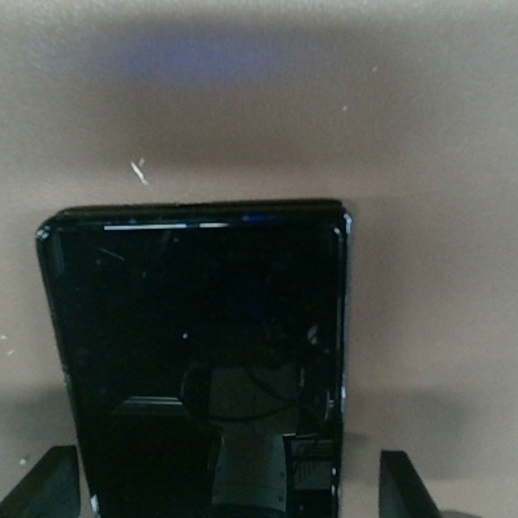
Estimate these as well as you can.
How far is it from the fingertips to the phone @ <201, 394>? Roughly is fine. Around 4 cm, I'd say.
